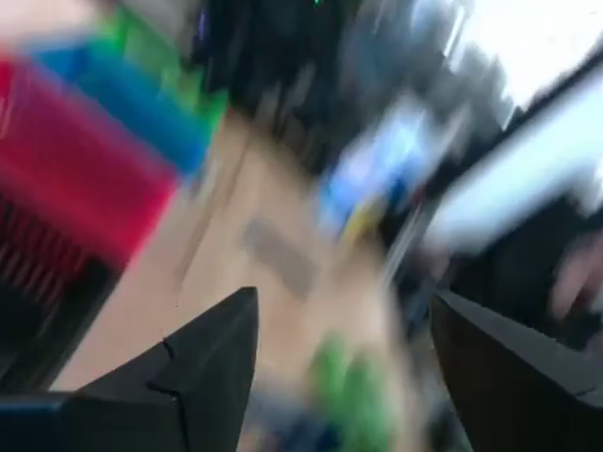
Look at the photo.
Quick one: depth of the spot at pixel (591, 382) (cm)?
Approximately 6.0 centimetres.

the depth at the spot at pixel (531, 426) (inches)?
Approximately 2.6 inches.

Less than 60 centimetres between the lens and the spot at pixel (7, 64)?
yes

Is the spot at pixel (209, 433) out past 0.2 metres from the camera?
no

